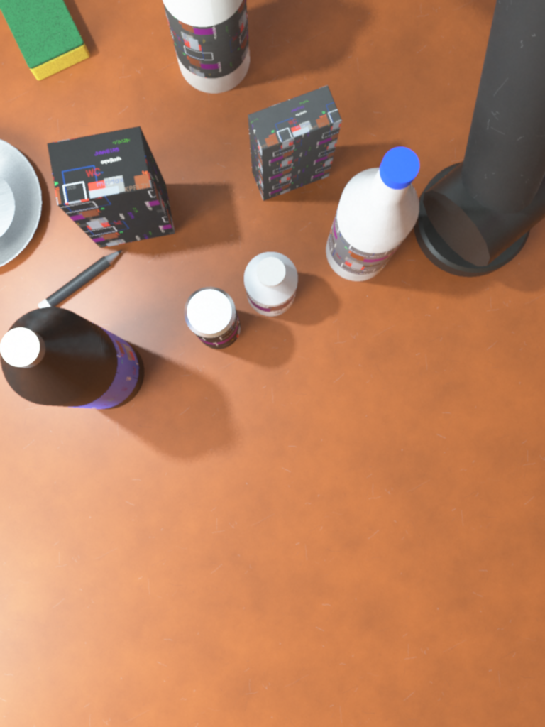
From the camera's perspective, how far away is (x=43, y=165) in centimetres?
90.3

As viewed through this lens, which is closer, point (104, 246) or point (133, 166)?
point (133, 166)

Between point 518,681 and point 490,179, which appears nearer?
point 490,179

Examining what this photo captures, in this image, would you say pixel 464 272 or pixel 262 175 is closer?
pixel 262 175

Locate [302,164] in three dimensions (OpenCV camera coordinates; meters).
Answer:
(0.034, -0.221, 0.820)

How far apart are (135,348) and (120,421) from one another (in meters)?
0.088

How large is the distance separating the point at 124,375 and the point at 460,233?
386 millimetres

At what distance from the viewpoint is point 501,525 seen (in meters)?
0.871

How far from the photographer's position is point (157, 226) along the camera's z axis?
850 mm

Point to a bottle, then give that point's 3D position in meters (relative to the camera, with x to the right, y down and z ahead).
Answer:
[270,283], at (-0.002, -0.083, 0.765)

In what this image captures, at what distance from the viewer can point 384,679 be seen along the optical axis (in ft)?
2.814

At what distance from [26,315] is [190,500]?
32.7 centimetres

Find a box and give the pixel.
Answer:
(111, 187)

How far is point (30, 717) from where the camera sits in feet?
2.800

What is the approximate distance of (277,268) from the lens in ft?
2.515

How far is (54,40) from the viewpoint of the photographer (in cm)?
87.8

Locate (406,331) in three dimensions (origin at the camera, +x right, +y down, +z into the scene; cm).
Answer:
(16.2, -3.9, 88.9)

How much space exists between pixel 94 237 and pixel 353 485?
1.372 feet

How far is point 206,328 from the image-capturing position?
2.472 ft
